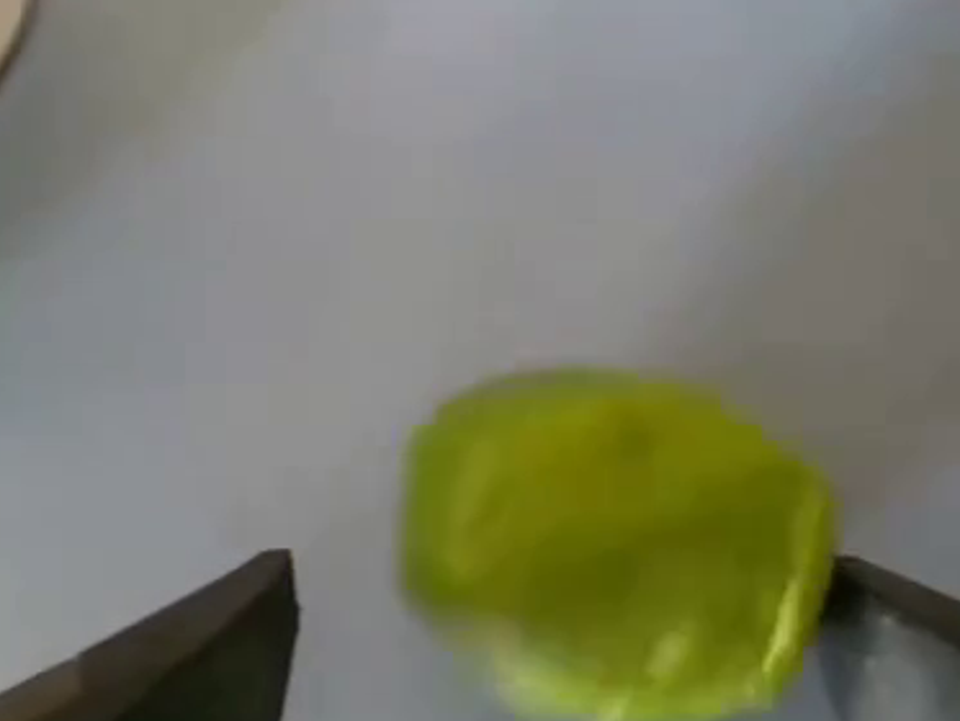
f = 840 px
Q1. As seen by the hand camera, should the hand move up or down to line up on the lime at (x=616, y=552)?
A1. Seen from the hand camera, aiming at the lime at (x=616, y=552) calls for a shift up.

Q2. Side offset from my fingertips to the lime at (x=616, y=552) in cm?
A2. The lateral move that lines the hand up with the lime at (x=616, y=552) is 0.4 cm right.

